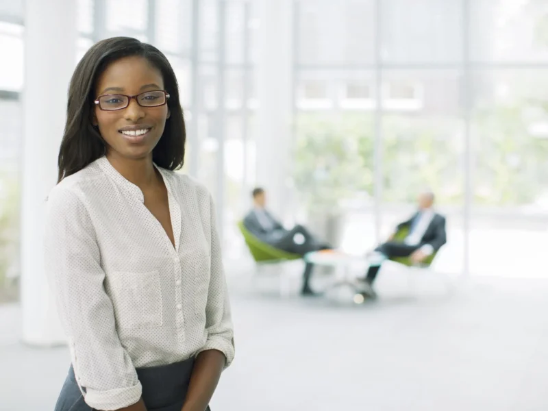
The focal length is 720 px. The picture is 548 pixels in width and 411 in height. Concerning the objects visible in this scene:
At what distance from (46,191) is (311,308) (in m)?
3.43

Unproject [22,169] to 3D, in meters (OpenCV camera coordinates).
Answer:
(-2.15, -0.31, 6.19)

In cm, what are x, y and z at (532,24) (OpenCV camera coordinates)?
(399, -280, 1118)

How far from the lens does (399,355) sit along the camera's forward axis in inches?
242

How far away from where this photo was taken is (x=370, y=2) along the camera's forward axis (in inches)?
472

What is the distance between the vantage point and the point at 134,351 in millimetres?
1411

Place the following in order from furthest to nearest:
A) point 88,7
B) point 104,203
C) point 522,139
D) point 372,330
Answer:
point 522,139, point 88,7, point 372,330, point 104,203

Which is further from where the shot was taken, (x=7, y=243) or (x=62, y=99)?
(x=7, y=243)

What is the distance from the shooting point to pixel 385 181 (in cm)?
1208

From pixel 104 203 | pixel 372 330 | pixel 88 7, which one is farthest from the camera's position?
pixel 88 7

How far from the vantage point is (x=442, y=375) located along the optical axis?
18.1 feet

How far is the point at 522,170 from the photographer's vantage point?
11.5m

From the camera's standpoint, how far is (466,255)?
11.6 meters

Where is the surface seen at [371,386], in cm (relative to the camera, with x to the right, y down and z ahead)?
(70, 130, 521)

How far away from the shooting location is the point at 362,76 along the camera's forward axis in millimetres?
12078

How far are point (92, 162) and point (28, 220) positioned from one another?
16.4 feet

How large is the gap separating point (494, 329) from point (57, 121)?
4.63 meters

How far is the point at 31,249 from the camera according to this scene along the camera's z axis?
618 cm

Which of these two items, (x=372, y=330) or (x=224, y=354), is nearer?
(x=224, y=354)

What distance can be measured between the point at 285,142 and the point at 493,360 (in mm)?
6990

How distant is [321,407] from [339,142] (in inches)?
316

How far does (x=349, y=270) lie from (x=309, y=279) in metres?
1.82

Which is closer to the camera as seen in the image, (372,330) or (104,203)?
(104,203)
